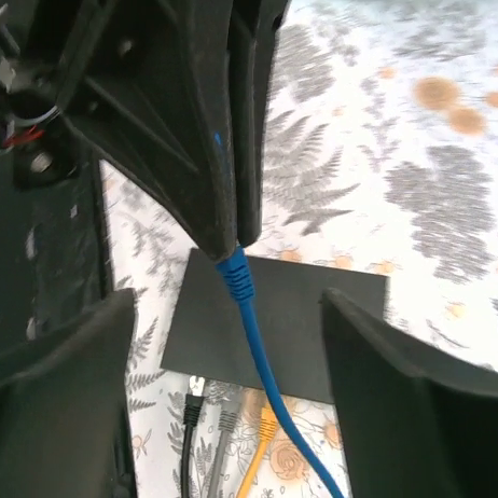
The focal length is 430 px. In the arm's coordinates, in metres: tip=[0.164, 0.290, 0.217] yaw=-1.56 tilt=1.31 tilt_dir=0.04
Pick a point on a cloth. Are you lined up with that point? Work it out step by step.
Cloth: pixel (422, 153)
Spot straight below the gripper: (238, 321)
Gap right in the image ~ 0.149 m
Gap up in the image ~ 0.190 m
Image right, in the arm's axes = (cos(yaw), sin(yaw)) = (cos(-1.56), sin(-1.56)) = (0.011, -1.000)
Image up, in the arm's axes = (-sin(yaw), cos(yaw)) = (1.000, 0.011)
Move = gap right * image right + gap up * image up = 0.149 * (0.011, -1.000) + 0.190 * (1.000, 0.011) = (0.192, -0.147) m
Target = tip + move = (0.164, 0.290) + (0.192, -0.147) = (0.356, 0.143) m
Distance to move = sqrt(0.192**2 + (-0.147)**2) = 0.242 m
Lined up (within 0.02 m)? 0.242 >= 0.02, so no
